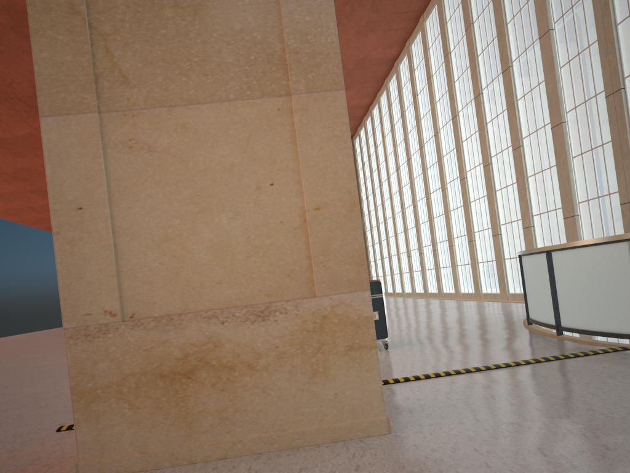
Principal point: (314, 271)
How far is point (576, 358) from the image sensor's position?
8198mm

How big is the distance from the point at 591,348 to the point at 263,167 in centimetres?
642

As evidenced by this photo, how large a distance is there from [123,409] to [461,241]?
1143 inches

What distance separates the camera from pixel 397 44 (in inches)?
1477

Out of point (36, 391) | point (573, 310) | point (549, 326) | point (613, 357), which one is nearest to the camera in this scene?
point (613, 357)

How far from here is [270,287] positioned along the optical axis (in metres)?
5.47

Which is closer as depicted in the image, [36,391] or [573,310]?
[573,310]

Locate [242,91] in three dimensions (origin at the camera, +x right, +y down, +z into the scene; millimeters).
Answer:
(-732, -1829, 5514)

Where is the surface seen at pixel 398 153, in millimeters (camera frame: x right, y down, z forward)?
(6622, -9408, 43246)

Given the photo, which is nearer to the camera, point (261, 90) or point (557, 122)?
point (261, 90)

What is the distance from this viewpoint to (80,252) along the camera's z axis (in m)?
5.29

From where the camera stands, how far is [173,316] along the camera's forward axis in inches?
210

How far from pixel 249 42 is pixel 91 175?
2071mm

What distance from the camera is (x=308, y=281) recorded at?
551 centimetres

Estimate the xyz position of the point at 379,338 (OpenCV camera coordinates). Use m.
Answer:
(1.39, 1.43, 11.75)

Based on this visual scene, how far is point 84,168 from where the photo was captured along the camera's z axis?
532 centimetres

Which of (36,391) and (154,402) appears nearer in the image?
(154,402)

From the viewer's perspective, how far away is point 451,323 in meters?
15.7

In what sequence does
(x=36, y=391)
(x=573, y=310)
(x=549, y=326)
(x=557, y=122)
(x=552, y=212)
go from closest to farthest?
(x=573, y=310) < (x=549, y=326) < (x=36, y=391) < (x=557, y=122) < (x=552, y=212)

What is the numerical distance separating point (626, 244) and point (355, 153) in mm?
53219

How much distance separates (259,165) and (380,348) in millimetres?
7404

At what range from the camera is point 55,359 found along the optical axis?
67.4 feet

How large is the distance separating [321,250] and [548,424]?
8.95 ft
